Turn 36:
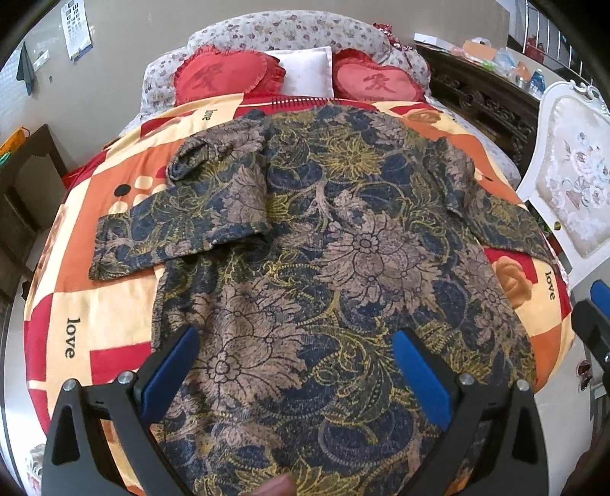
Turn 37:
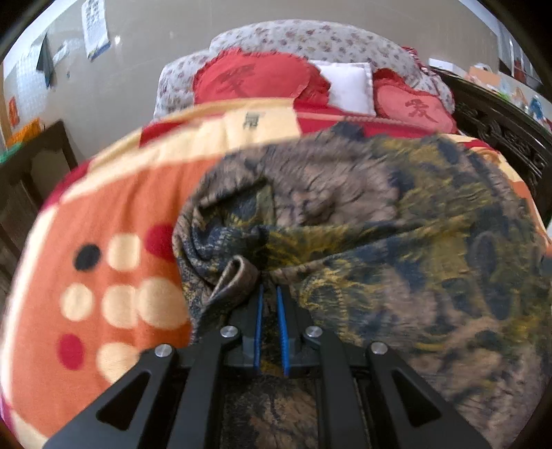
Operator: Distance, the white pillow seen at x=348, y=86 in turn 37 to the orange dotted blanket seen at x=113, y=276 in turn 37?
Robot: 28.7 inches
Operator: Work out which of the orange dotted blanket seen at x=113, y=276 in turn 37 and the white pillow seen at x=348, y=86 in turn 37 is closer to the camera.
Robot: The orange dotted blanket
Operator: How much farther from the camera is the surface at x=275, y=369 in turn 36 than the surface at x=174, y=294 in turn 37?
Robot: 2.8 inches
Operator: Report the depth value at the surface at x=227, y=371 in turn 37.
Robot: 2.5 inches
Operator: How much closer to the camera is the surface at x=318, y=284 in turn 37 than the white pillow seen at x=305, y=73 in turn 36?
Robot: 20.9 inches
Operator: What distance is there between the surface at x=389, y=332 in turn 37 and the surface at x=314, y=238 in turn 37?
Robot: 2.7 inches
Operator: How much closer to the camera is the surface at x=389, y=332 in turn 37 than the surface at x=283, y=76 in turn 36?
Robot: 20.4 inches
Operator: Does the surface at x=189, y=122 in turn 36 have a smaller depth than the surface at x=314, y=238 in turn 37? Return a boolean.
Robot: False
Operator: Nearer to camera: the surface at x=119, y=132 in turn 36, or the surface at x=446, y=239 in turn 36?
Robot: The surface at x=446, y=239 in turn 36
